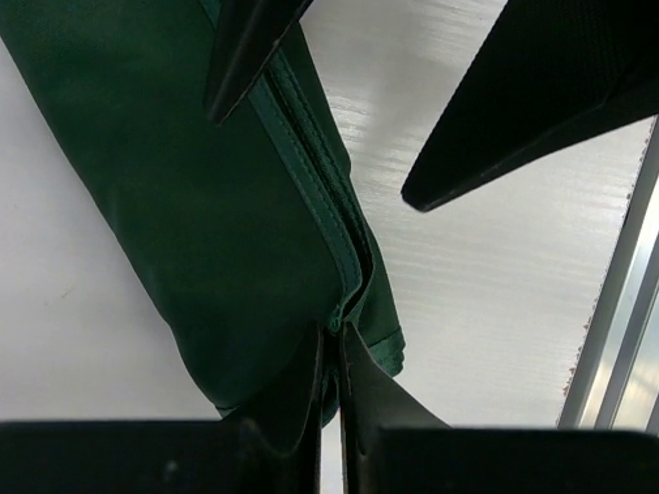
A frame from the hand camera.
By my estimate, point x=65, y=188 is 18.4 centimetres from the camera.
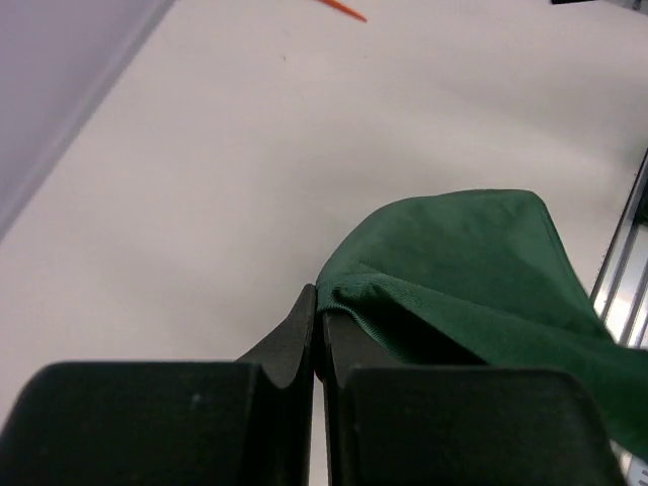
By my estimate, point x=198, y=326 is 49.2 centimetres from the camera.
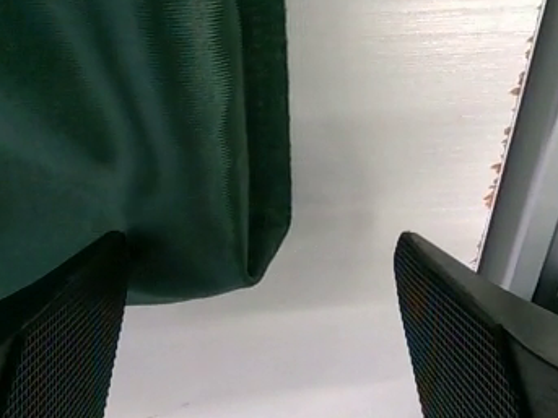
By my estimate, point x=352, y=60 is 13.5 centimetres from the camera.
